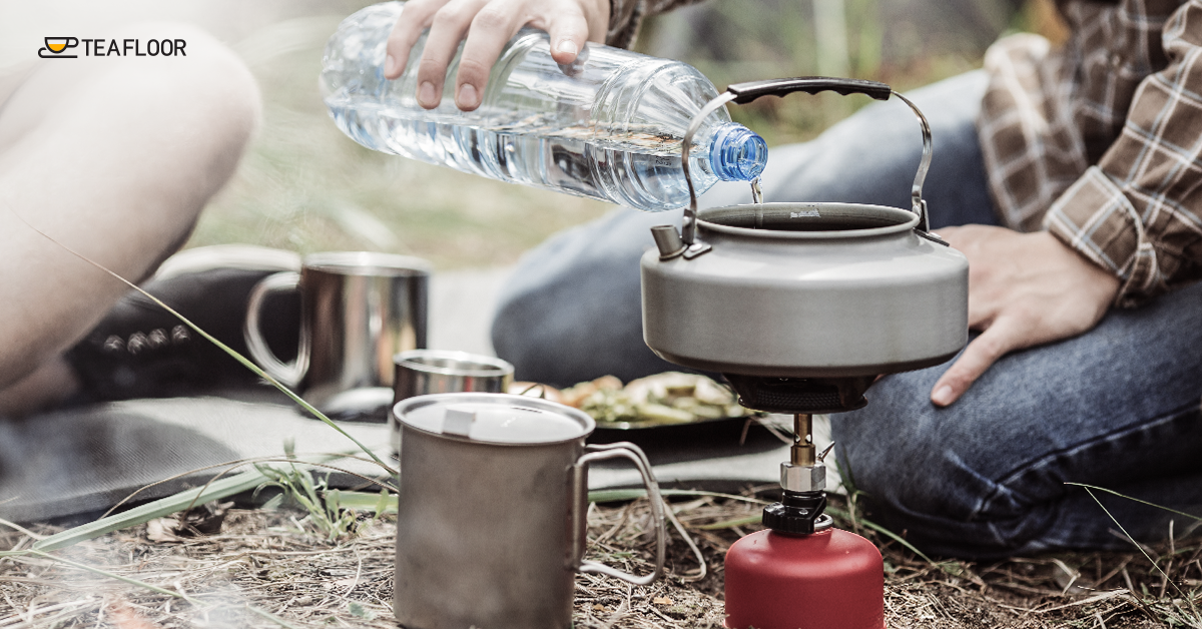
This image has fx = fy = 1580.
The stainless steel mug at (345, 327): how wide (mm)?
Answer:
Best guess: 121 millimeters.
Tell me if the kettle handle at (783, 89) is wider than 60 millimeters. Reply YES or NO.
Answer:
YES
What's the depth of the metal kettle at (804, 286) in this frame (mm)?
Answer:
Roughly 729 millimeters.
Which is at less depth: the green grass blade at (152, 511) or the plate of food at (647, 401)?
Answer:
the green grass blade
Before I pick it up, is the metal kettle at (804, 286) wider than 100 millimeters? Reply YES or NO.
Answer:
YES
